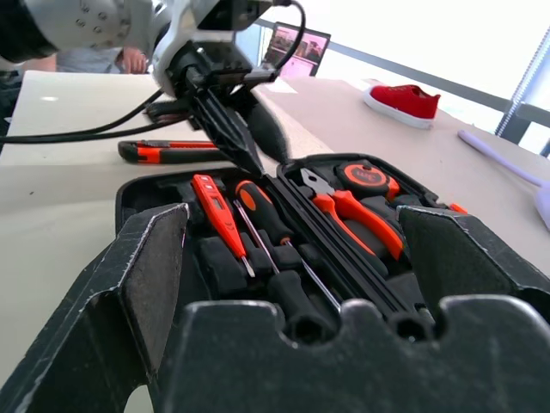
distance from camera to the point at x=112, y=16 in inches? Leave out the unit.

10.0

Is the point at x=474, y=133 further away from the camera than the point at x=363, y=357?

yes

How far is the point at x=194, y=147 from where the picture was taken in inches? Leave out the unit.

15.9

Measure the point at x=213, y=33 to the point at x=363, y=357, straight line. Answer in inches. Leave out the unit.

10.4

